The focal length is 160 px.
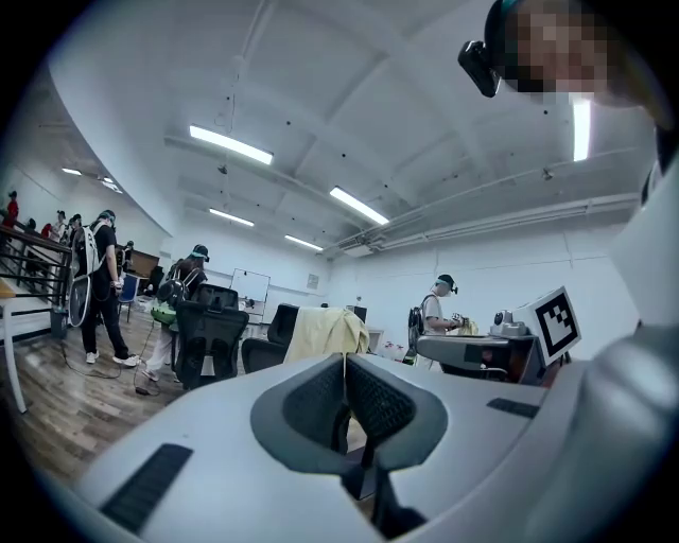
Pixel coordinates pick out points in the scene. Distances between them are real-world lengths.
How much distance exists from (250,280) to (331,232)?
3175 mm

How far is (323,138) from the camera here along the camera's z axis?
2.285 meters

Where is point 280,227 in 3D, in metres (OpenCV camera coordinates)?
(-1.946, -1.424, 4.833)

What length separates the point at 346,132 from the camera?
7.030 feet

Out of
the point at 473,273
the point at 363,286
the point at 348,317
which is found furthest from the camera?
the point at 363,286

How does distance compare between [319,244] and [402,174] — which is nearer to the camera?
[402,174]

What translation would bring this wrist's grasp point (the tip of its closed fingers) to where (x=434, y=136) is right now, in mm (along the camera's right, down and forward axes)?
(1502, -2270, 1814)

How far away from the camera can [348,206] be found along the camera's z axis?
3.718m

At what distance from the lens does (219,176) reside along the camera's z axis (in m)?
2.991

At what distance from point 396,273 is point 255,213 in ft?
14.748

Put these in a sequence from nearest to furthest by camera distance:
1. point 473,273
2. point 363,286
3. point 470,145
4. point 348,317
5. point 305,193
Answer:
point 348,317 → point 470,145 → point 473,273 → point 305,193 → point 363,286

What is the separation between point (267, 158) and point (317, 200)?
1.841m

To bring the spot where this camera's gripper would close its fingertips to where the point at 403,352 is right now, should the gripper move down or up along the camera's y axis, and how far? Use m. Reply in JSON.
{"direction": "down", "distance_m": 1.754}

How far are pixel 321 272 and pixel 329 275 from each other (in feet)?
1.103

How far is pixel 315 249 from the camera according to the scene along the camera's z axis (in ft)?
18.148

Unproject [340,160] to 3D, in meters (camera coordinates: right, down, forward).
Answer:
(-0.031, -2.146, 2.720)

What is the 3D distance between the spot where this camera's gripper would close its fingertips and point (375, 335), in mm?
4261

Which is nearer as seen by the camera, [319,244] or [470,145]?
[470,145]

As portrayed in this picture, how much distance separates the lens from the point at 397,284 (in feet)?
13.360

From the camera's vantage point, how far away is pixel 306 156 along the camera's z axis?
2.617 m

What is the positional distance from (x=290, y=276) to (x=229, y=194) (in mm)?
3306

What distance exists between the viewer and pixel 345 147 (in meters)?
2.442

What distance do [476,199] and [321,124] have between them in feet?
10.798

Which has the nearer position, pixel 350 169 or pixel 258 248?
pixel 350 169

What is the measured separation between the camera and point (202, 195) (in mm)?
3508

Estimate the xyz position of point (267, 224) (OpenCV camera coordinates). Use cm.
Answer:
(-242.7, -157.4, 489.0)

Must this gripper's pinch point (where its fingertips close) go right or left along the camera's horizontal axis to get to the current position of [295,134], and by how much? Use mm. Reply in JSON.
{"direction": "left", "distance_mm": 801}
